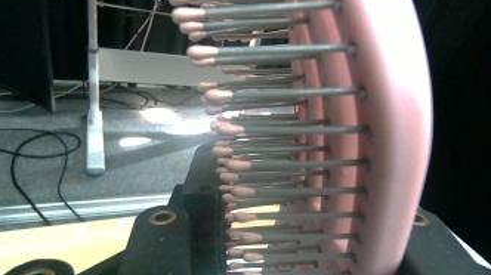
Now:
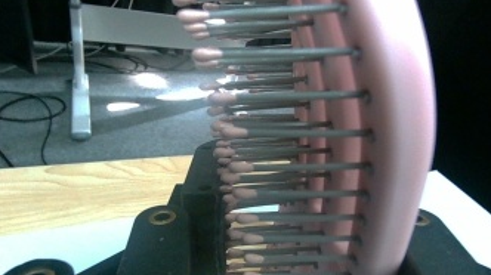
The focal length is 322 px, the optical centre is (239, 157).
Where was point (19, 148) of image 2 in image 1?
[37, 184]
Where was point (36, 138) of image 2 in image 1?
[53, 174]
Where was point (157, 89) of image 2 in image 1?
[167, 124]
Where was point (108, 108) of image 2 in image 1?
[121, 143]
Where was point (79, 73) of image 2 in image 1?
[93, 110]
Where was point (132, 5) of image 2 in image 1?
[144, 46]
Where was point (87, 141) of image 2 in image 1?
[101, 176]
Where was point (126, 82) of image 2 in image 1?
[137, 117]
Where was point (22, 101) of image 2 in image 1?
[40, 138]
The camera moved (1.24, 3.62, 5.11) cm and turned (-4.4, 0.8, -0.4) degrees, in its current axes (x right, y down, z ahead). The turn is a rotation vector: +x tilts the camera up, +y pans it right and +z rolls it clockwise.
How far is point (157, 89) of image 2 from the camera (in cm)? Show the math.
In image 1: (167, 124)
Lens distortion: small
Corrected for the turn = (167, 124) rotated by (4.4, -0.8, 0.4) degrees = (162, 98)
Shift in y = 98 - 89 = 9 px, too small to triangulate
Depth by eye ≈ 170.5 cm
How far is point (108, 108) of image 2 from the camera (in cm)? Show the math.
In image 1: (121, 143)
Lens distortion: small
Corrected for the turn = (121, 143) rotated by (4.4, -0.8, 0.4) degrees = (115, 117)
Shift in y = 117 - 108 = 9 px, too small to triangulate
Depth by eye ≈ 147.0 cm
